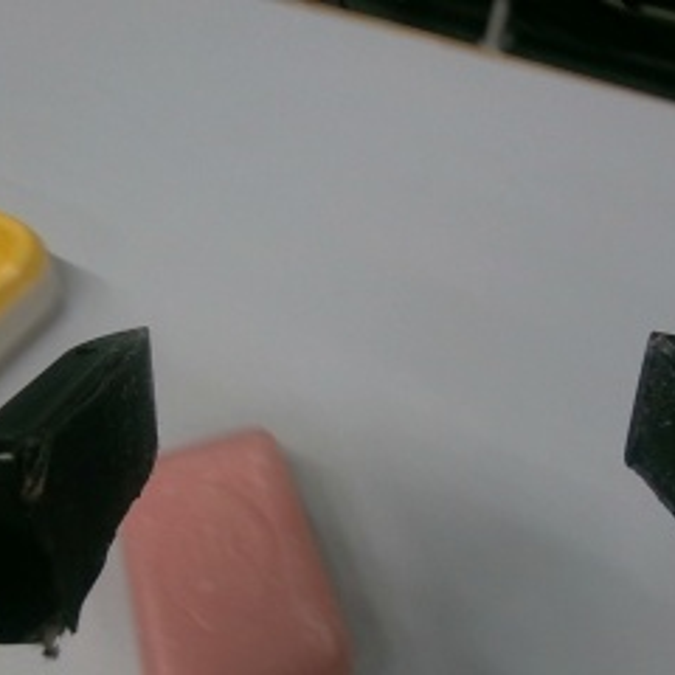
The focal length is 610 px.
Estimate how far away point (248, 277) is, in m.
0.272
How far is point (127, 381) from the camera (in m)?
0.084
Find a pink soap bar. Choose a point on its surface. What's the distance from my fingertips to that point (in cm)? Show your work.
Where the fingertips would meet: pixel (379, 372), depth ≈ 11.2 cm
Pink soap bar: pixel (234, 600), depth ≈ 16.1 cm
Forward = object depth - fingertip depth = 16.1 - 11.2 = 4.9 cm
Right of the fingertips ≈ -3.4 cm
Down from the fingertips ≈ 6.3 cm
Distance = √(forward² + right² + down²) = √(4.9² + (-3.4)² + 6.3²) = 8.7 cm
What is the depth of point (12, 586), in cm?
6.6
